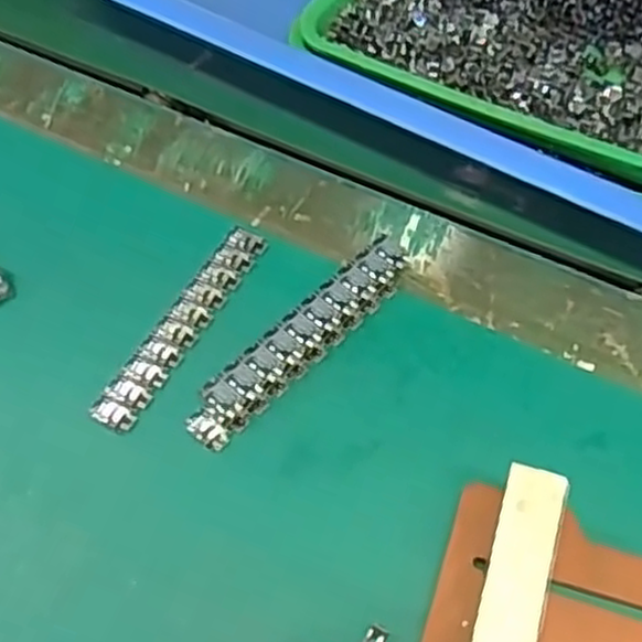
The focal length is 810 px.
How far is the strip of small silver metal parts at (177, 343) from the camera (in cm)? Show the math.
Endpoints: (250, 231), (104, 426)
Physical size ≈ 10.6 cm
Size in pixels = √((250 - 104)² + (426 - 231)²) = 244 px
Distance from the camera = focal length · physical size / size in pixels = 810 · 10.6 / 244 = 35.2 cm
